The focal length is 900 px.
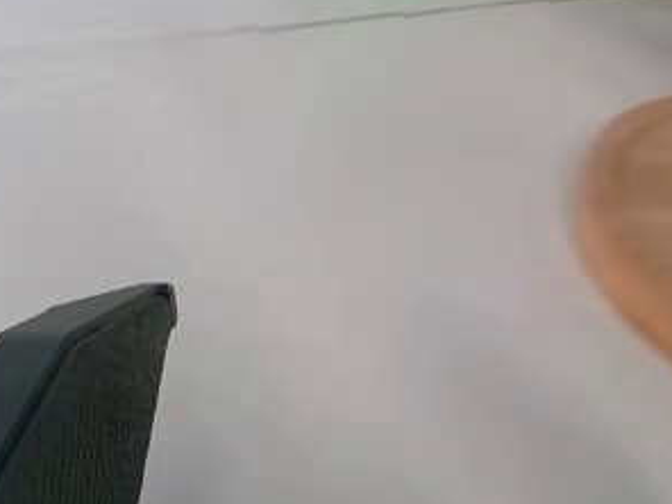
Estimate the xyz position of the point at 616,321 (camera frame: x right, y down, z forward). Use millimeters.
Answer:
(65, 16, 203)

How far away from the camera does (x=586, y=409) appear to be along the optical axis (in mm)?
182

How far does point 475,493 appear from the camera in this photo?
6.37 inches

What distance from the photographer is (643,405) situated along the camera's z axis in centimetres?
18.4

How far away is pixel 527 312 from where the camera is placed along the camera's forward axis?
0.20 m

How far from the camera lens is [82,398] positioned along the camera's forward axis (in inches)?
3.07

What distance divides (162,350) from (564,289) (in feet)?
0.43

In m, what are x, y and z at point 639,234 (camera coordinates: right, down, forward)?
(0.073, -0.004, 0.211)

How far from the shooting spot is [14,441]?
67 millimetres

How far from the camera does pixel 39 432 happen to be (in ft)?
0.23

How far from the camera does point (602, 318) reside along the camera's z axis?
0.20 meters

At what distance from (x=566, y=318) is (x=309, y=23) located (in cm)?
15.4

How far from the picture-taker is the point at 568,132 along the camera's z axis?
261mm

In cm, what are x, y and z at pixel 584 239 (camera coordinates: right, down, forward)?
(6.1, -0.3, 21.7)
